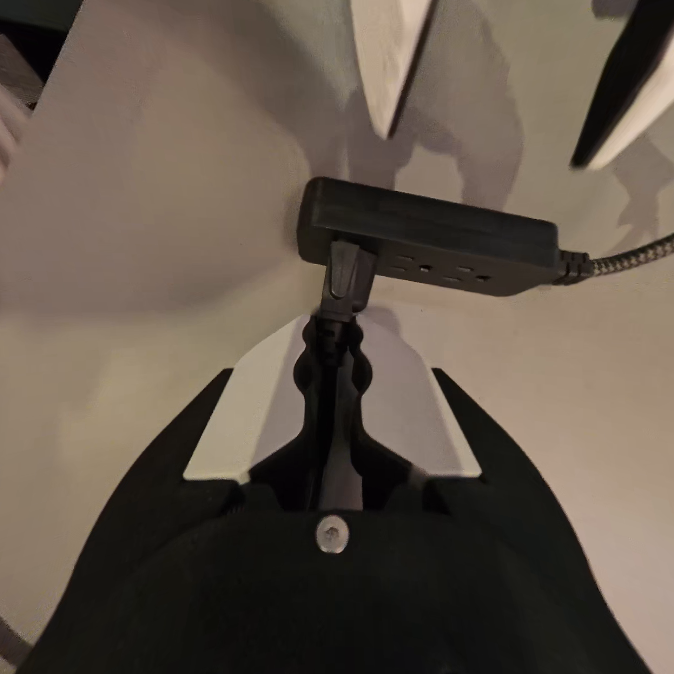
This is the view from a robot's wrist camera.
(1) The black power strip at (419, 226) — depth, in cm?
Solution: Around 11.9cm
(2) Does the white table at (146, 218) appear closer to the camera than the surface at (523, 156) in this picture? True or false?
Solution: True
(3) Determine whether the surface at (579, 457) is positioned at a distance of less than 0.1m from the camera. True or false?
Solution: False
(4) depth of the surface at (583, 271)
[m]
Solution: Around 0.131m
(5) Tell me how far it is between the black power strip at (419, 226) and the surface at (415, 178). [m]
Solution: Around 0.068m
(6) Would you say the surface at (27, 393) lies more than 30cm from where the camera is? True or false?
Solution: False
